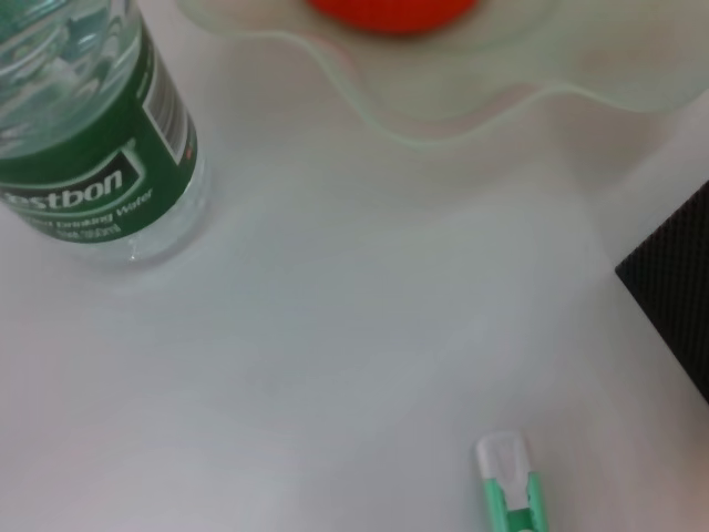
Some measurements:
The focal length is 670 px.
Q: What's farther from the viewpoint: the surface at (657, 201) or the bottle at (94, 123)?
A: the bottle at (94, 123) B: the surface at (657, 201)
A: B
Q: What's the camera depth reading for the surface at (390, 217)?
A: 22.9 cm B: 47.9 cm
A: A
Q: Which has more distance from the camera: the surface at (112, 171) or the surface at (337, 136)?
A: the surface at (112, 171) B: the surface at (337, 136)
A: B
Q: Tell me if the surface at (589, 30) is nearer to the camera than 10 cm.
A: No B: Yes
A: A
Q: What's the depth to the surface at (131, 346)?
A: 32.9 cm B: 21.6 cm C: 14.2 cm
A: B
